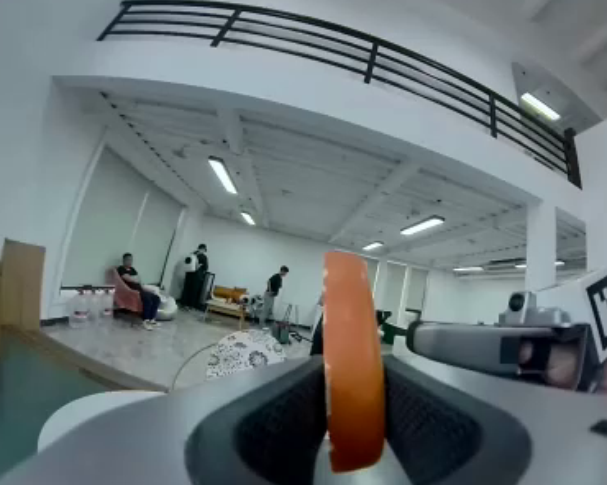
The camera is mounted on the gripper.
1. Answer this for the image: the spot at pixel (484, 208) closer to the camera than the spot at pixel (486, 249)?
yes
2. Is the spot at pixel (381, 184) more remote from the camera than the spot at pixel (292, 123)?
yes
3. I need to know: is the spot at pixel (471, 156) nearer the camera than the spot at pixel (179, 218) is?
yes
4. I want to know how far the spot at pixel (529, 133) is from the camera. Measure in centimetres.
226 centimeters
